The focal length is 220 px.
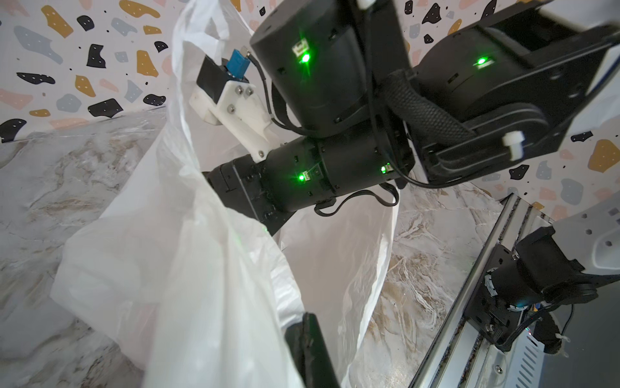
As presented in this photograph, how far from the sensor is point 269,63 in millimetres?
108

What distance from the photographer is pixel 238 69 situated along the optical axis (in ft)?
0.55

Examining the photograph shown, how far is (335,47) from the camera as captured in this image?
0.326 ft

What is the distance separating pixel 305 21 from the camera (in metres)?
0.09

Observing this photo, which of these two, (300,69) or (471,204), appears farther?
(471,204)

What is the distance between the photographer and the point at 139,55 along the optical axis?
0.47 m

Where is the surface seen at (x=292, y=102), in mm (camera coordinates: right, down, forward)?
(-8, -53, 120)

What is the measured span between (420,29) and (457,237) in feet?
1.68

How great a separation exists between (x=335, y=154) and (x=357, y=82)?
47 mm

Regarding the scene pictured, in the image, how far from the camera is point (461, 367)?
323 mm

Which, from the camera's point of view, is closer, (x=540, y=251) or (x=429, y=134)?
(x=429, y=134)

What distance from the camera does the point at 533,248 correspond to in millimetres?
313

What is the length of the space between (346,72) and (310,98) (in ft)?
0.07

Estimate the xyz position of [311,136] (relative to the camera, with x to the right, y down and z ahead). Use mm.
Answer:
(3, -41, 139)

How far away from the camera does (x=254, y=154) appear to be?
0.18m

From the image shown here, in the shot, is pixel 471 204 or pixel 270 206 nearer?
pixel 270 206

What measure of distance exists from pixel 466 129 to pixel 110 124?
625 mm
